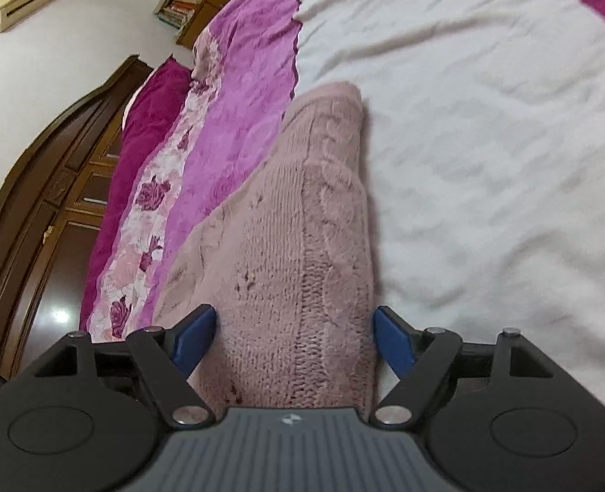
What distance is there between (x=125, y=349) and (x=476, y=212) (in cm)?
13.5

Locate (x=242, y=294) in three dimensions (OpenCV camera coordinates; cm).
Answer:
(-2.4, 2.0, 13.9)

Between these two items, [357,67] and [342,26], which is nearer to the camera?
[357,67]

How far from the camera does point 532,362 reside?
0.07 m

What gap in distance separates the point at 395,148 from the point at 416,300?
99mm

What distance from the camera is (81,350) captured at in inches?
2.85

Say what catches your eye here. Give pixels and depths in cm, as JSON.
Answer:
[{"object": "dark wooden headboard", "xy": [32, 220], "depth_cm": 104.4}]

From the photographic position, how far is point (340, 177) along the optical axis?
164 millimetres

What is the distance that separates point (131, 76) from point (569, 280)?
2163mm

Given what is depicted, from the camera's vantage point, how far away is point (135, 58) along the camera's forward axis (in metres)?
1.74

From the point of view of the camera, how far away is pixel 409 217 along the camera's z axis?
0.16 metres

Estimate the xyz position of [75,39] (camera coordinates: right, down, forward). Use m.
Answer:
(-1.447, -1.302, 1.524)

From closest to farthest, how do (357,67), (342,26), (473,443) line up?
(473,443) → (357,67) → (342,26)

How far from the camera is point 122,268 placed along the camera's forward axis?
74.4 centimetres

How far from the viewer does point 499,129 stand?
0.13 meters

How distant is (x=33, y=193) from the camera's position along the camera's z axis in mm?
1078

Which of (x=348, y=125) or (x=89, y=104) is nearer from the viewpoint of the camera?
(x=348, y=125)

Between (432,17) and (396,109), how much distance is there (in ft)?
0.30
